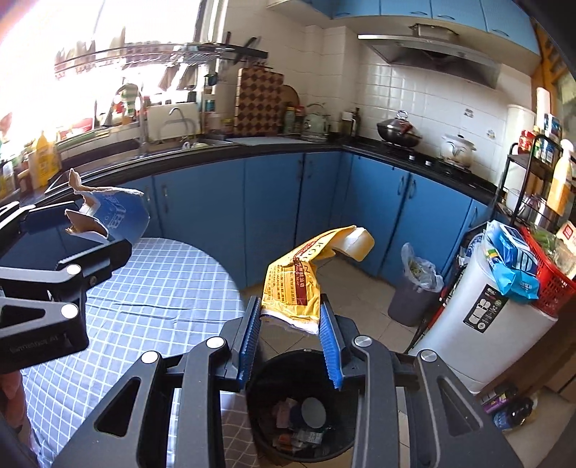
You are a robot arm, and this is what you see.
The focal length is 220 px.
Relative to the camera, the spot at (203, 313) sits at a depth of 14 inches.
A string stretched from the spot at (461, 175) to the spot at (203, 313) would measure 58 inches.
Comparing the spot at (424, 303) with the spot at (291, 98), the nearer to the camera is the spot at (424, 303).
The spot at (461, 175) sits 39 inches from the camera.
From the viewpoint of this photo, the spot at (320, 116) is 54 inches away.
